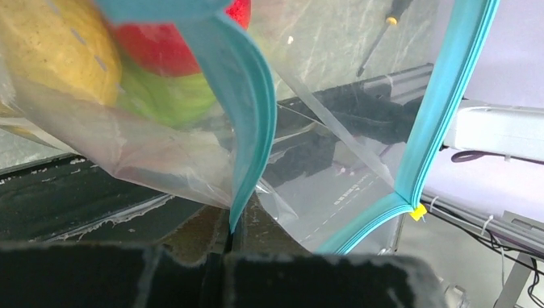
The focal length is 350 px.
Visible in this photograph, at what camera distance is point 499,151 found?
16.38 inches

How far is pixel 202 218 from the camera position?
0.314 feet

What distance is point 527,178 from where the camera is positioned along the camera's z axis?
26.68 inches

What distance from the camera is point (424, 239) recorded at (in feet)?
2.85

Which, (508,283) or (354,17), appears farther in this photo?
(508,283)

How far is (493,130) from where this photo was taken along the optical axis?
41.6 centimetres

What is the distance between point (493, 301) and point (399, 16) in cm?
64.5

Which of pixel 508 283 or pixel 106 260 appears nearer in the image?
pixel 106 260

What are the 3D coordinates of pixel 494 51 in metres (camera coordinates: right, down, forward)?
(0.409, -0.190, 0.652)

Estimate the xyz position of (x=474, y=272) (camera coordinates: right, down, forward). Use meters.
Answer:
(0.447, 0.261, 0.796)

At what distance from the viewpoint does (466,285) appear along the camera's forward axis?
0.82 meters

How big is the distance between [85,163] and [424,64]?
0.66 meters

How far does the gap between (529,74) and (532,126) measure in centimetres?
31.2

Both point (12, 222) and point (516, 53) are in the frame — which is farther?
point (516, 53)

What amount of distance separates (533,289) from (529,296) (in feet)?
0.07

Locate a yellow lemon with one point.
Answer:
[34, 35]

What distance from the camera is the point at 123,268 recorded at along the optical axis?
1.27 inches

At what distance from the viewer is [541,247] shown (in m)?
0.68
